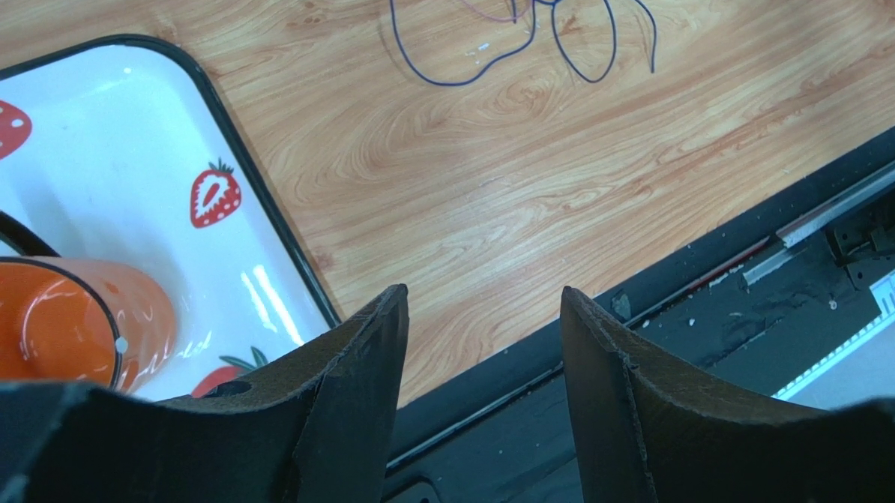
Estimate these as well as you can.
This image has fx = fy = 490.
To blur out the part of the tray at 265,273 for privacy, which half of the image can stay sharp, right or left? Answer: Right
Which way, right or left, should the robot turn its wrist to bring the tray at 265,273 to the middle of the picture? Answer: Left
